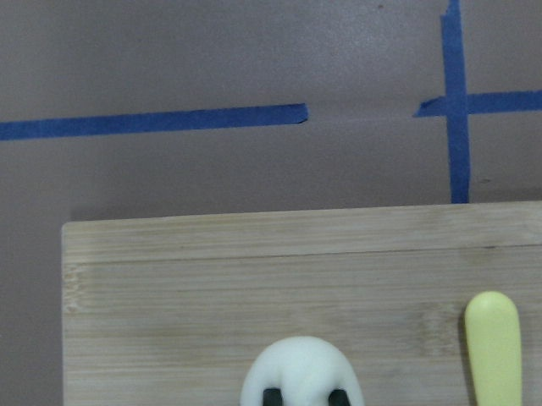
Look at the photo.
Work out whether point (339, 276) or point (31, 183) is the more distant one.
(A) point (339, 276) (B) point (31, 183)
B
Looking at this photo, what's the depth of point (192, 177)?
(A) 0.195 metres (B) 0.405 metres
A
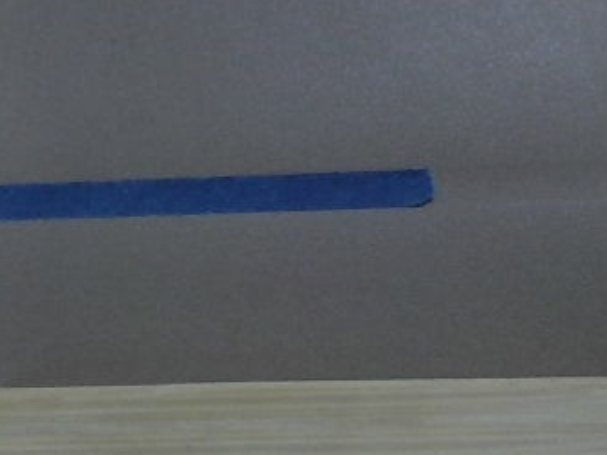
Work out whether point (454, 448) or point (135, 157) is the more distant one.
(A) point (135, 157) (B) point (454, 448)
A
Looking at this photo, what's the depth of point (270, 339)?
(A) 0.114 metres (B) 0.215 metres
B
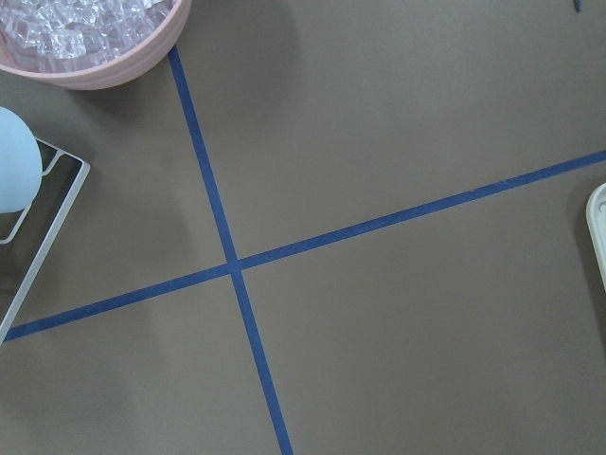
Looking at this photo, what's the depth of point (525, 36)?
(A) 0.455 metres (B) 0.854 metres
A
